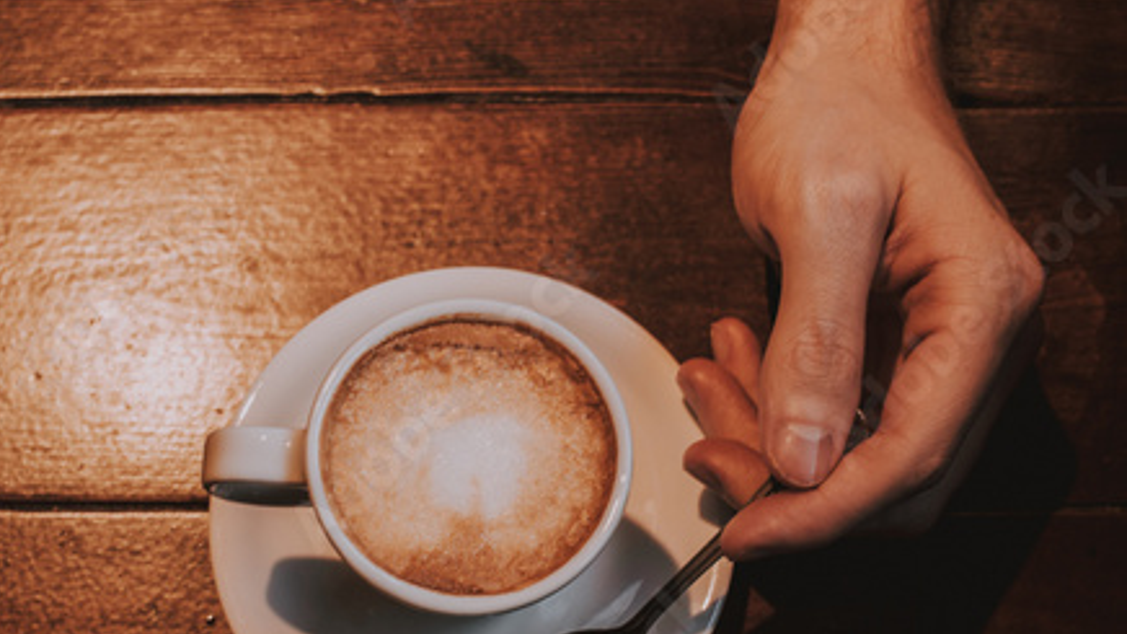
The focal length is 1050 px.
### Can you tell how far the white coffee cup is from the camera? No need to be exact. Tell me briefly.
About 0.28 meters.

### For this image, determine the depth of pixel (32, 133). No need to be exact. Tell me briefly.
Roughly 0.36 meters.

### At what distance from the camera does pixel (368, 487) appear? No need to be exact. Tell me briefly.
Around 0.29 meters.

